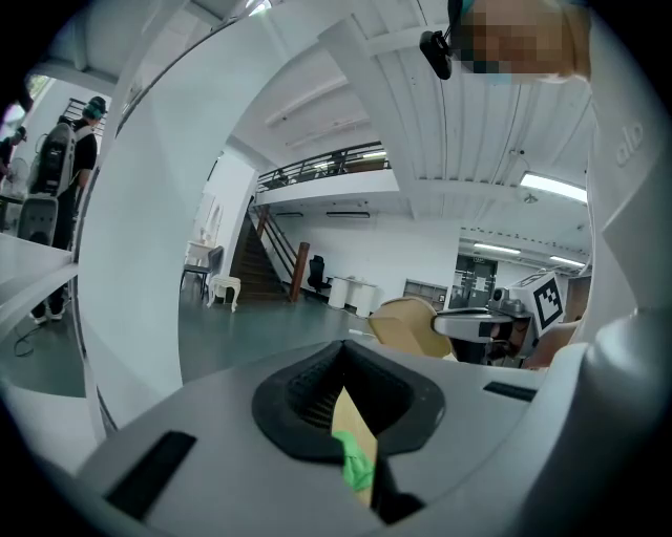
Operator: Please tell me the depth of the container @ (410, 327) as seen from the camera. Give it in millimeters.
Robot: approximately 208 millimeters
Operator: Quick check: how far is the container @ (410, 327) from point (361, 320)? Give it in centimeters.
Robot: approximately 301.3 centimeters
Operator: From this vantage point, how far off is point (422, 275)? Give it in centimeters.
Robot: approximately 315.5 centimeters
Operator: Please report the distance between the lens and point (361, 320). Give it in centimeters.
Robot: approximately 302.7 centimeters
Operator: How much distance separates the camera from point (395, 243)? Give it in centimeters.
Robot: approximately 352.9 centimeters
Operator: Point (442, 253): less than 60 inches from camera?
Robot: no
